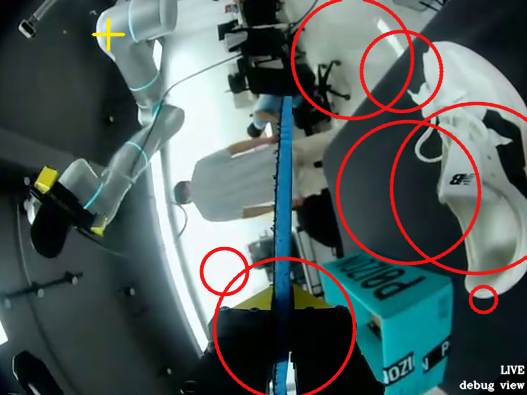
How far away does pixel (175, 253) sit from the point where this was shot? 2.92 m
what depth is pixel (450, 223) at 0.24 m
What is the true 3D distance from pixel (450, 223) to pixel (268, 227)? 2.94 m
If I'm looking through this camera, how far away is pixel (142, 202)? 2.87 m
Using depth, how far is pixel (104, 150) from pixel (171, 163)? 1.23 m
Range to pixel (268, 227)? 3.15 m
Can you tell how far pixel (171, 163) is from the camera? 3.29 m
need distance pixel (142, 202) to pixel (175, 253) 0.91 m
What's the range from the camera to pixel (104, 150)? 2.65 m
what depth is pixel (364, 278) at 0.40 m
